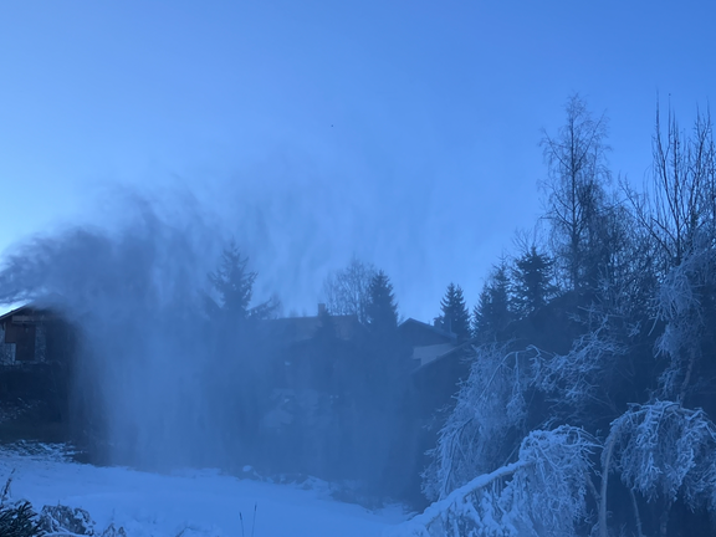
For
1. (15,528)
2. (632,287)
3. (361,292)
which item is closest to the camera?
(15,528)

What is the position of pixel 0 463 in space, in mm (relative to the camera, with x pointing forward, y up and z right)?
(17449, -4993, -9171)

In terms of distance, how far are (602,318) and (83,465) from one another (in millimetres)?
14644

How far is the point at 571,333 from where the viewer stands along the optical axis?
16788 mm

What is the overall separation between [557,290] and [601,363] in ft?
15.9

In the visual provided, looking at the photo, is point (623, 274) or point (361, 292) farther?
point (361, 292)

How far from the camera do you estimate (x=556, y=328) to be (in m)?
17.2

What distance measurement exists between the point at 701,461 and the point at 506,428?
14.8ft

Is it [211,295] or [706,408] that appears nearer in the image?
[706,408]

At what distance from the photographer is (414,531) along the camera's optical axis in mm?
8138

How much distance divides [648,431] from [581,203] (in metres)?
9.97

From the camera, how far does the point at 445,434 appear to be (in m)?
15.7

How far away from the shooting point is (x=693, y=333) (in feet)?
45.7

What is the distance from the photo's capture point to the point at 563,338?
16.9 m

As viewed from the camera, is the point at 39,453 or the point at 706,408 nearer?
the point at 706,408

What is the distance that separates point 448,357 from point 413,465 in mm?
4001

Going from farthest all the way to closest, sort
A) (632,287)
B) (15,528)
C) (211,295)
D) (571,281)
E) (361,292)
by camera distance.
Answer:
(361,292), (211,295), (571,281), (632,287), (15,528)

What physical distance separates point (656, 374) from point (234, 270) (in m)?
14.6

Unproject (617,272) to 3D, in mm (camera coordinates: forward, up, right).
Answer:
(15872, -101, 6011)

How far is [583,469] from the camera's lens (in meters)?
9.74

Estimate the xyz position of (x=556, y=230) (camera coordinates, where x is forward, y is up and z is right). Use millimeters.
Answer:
(20325, 1126, 5892)

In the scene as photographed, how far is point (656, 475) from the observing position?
1120cm

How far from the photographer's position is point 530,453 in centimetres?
955
